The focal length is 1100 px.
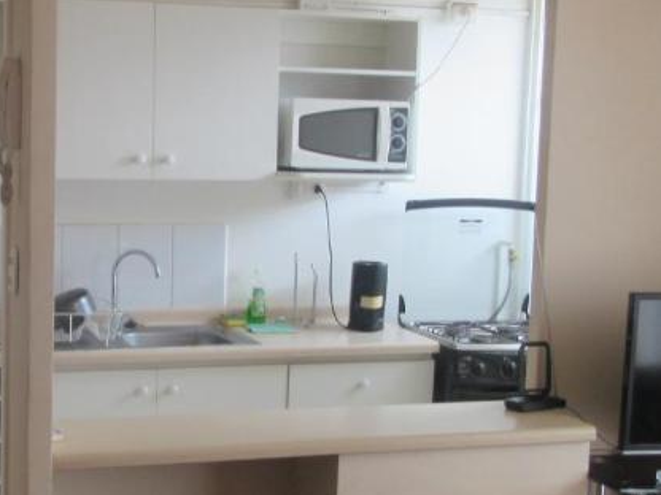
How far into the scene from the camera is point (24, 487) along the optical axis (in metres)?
2.51

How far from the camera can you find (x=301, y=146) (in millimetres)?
4447

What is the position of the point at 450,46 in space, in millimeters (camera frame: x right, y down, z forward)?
(515, -887, 4998)

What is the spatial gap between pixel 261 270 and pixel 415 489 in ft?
6.68

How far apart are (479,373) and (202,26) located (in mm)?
1704

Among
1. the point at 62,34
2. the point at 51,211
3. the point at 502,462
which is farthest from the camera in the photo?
the point at 62,34

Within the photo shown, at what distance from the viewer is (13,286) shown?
2.56 metres

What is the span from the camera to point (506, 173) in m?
5.22

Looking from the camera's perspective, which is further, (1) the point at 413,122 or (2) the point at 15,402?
(1) the point at 413,122

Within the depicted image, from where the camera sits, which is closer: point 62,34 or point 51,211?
point 51,211

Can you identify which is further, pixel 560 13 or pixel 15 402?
pixel 560 13

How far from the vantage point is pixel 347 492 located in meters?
2.78

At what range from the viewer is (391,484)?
2.83 meters

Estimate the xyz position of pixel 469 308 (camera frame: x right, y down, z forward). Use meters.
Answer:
(0.62, 0.28, 5.18)

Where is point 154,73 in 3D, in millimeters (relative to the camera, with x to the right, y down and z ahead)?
(-678, -671, 4206)

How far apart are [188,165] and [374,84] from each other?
1.00 m

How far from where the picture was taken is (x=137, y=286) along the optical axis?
4540mm

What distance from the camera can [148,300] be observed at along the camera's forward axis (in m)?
4.56

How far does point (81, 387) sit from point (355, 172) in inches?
57.4

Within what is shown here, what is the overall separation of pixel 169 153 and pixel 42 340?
6.40ft

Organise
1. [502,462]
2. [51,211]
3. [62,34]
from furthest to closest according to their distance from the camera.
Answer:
1. [62,34]
2. [502,462]
3. [51,211]

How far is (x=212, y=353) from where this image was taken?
3.98 metres

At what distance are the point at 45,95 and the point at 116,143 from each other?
1811mm
